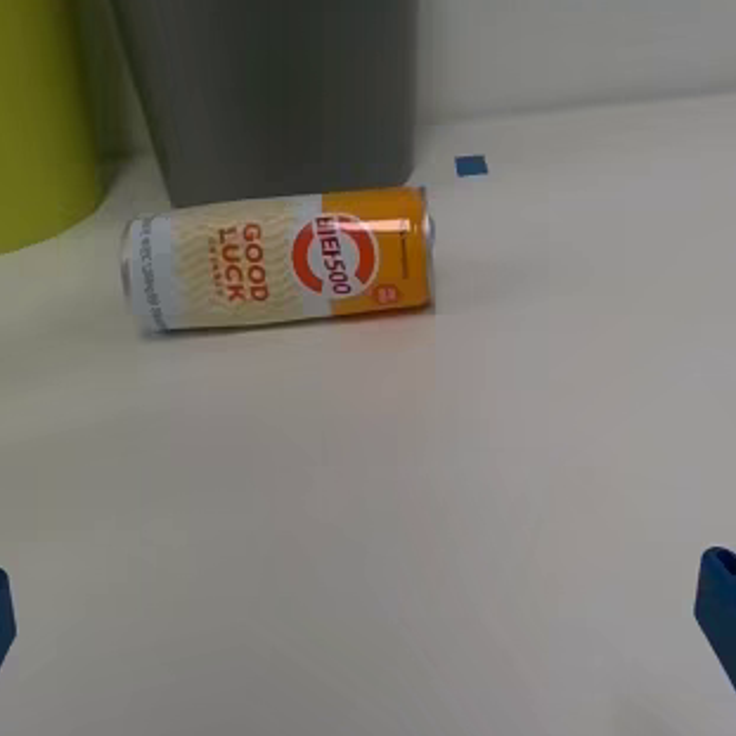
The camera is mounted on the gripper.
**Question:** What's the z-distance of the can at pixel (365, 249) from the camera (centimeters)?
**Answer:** 38.8

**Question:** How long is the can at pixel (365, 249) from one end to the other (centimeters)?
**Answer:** 13.0

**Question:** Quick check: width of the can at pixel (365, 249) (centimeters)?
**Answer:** 5.2

